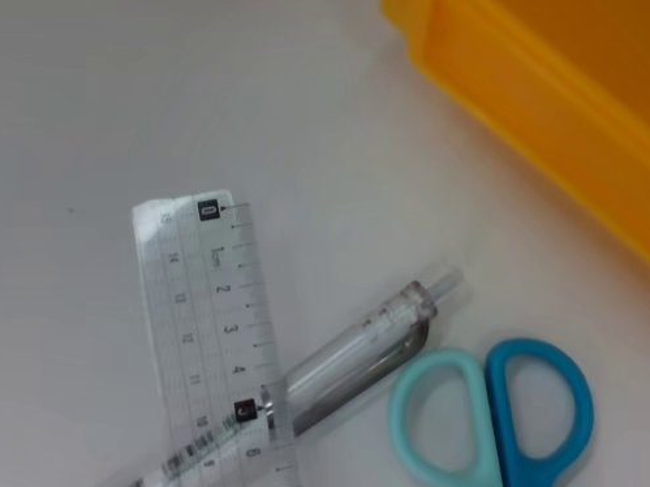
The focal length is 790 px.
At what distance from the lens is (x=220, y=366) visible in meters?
0.207

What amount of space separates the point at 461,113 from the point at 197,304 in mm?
92

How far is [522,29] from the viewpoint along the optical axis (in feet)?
0.543

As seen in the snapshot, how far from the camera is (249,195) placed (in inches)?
8.58

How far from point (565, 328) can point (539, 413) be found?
0.024 meters

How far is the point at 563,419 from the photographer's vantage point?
209 millimetres

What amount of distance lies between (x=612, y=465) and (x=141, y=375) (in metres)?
0.125

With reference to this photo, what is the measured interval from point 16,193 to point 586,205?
14.9 centimetres

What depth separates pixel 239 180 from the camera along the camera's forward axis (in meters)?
0.219

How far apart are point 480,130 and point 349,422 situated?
0.089 m

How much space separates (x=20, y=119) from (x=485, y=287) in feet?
0.446

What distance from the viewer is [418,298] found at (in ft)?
0.697

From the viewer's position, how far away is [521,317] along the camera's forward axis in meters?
0.214

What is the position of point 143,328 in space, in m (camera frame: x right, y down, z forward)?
(-0.047, 0.022, 0.209)

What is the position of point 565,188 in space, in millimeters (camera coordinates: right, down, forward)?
(59, -14, 192)

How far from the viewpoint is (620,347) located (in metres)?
0.213

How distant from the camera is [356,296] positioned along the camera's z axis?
0.700 feet

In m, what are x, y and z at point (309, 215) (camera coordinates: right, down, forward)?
(-0.004, -0.008, 0.217)
